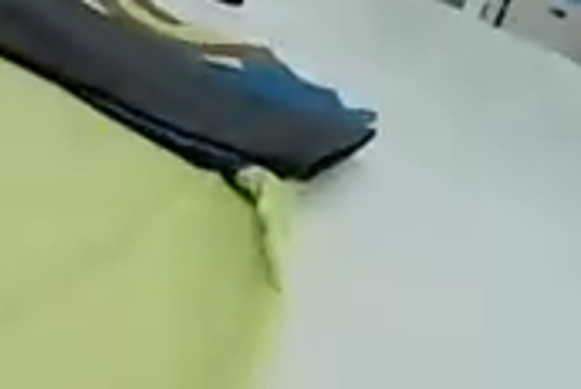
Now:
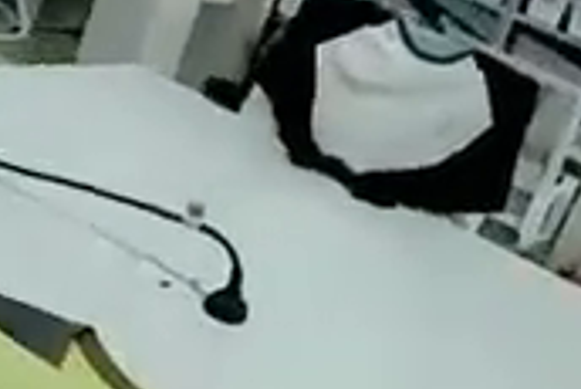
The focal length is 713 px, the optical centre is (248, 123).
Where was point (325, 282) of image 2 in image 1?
out of view
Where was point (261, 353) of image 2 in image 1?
[264, 29]
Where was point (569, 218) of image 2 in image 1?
[503, 18]
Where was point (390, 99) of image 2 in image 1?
out of view
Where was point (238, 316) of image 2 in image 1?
out of view
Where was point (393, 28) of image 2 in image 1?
out of view
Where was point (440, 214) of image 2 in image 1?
out of view
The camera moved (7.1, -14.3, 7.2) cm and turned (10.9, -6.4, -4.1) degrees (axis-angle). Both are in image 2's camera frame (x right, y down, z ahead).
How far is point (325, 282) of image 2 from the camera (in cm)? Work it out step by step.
Match in image 1: out of view, so can't triangulate
Depth by eye ~ 70.0 cm
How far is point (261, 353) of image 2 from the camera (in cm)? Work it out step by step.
Match in image 1: (264, 29)
Lens distortion: too large to triangulate
Depth by eye ~ 53.3 cm
